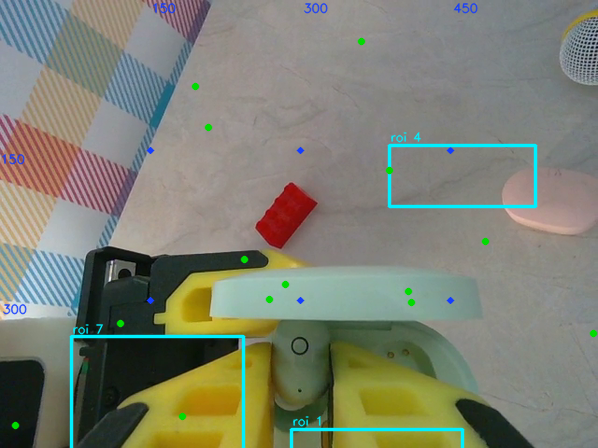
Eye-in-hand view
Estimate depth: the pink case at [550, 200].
24.3cm
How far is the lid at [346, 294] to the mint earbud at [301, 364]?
2.8cm
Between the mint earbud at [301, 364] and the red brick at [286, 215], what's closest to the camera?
The mint earbud
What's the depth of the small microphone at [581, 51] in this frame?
24.9cm
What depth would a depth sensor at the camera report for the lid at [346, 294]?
6.4cm
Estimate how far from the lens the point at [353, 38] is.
41.8cm
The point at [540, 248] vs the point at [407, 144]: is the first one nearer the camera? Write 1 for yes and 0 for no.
1
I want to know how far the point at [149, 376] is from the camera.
13.0cm
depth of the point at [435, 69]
34.8cm
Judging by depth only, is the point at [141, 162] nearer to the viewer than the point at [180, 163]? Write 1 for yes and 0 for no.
0
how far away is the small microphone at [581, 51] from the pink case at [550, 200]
10.6cm
